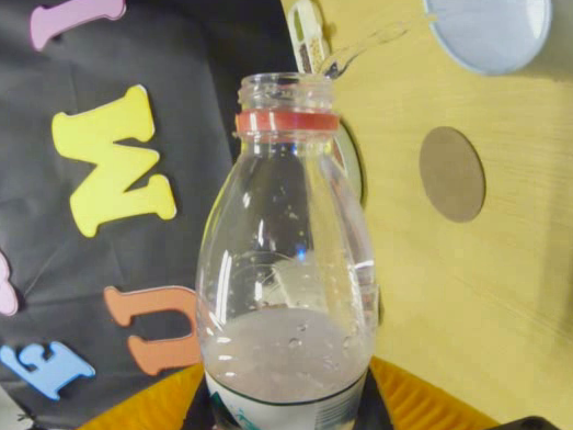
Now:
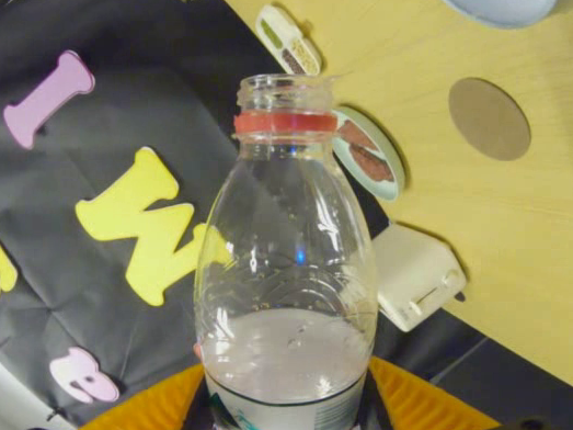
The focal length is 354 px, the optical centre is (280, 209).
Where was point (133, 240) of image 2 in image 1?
[91, 166]
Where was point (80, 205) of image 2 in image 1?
[59, 117]
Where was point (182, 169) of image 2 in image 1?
[164, 118]
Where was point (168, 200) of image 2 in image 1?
[139, 141]
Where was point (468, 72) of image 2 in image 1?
[450, 121]
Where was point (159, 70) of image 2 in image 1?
[188, 22]
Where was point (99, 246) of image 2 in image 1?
[58, 160]
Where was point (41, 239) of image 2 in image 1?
[10, 135]
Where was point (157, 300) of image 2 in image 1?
[90, 231]
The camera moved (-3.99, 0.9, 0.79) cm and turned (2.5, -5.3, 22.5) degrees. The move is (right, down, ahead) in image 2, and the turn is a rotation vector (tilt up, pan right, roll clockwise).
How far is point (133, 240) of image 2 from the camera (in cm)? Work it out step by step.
Same point in image 1: (91, 166)
Lens distortion: too large to triangulate
Depth by eye: about 81.0 cm
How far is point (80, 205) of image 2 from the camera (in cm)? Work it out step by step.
Same point in image 1: (59, 117)
Lens distortion: too large to triangulate
Depth by eye: about 78.1 cm
